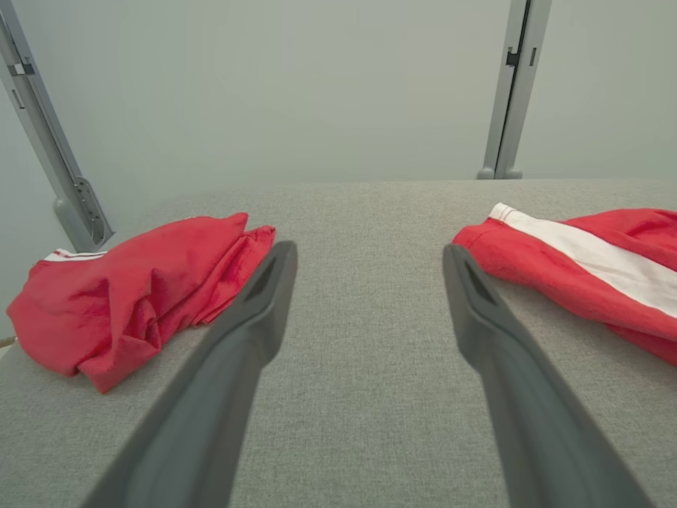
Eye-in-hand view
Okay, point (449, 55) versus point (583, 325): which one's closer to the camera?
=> point (583, 325)
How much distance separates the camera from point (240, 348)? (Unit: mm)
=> 77
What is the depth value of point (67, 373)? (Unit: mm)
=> 261
